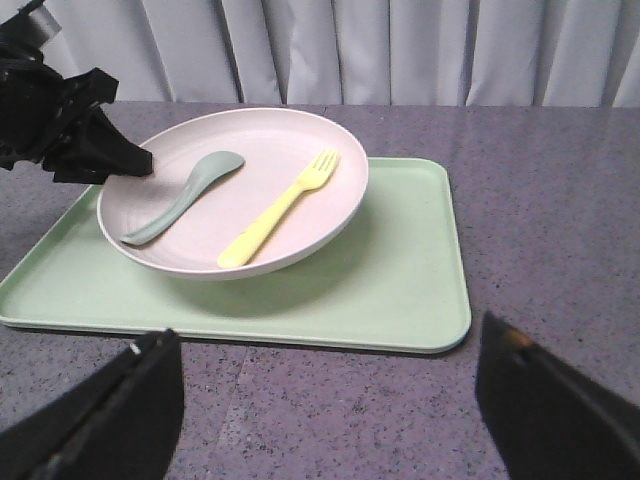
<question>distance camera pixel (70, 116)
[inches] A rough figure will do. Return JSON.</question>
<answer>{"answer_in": 15}</answer>
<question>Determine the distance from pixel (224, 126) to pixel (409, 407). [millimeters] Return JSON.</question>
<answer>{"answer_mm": 321}</answer>
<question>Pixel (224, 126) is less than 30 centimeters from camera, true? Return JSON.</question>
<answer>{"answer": false}</answer>
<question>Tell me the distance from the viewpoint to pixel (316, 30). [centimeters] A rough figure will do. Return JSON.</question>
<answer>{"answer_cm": 65}</answer>
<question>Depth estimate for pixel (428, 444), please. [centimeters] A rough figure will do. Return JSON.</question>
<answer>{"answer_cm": 30}</answer>
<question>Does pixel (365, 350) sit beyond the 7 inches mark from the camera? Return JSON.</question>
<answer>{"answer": true}</answer>
